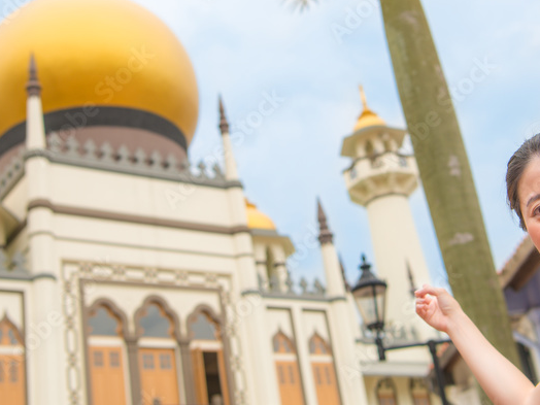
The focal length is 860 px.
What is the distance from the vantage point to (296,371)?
813 inches

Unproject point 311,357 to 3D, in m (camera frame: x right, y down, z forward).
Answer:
(1.02, 3.72, 21.06)

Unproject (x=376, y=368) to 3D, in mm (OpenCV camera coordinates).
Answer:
(2705, 4184, 21979)

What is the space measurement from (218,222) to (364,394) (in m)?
5.49

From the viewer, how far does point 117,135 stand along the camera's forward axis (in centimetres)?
2226

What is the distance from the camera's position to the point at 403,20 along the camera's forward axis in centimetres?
714

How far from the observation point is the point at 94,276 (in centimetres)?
1882

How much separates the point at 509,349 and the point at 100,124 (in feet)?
57.5

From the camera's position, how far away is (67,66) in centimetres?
2193

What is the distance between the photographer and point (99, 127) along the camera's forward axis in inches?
872

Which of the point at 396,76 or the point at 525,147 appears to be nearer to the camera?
the point at 525,147

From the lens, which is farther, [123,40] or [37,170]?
[123,40]

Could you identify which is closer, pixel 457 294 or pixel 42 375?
pixel 457 294

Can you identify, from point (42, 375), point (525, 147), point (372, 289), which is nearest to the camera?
point (525, 147)

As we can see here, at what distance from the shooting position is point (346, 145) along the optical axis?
104ft

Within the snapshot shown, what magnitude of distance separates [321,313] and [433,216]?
15.6 m

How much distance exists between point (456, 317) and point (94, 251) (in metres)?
17.4

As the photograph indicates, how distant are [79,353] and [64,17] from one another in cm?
946

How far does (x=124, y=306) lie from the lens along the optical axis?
18.9 m

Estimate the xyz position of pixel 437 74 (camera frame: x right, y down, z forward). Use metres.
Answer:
(1.36, -1.04, 6.89)

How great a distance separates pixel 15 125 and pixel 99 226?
4.63m

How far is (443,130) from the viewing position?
21.6 ft

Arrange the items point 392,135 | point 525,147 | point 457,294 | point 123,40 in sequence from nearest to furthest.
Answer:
point 525,147
point 457,294
point 123,40
point 392,135
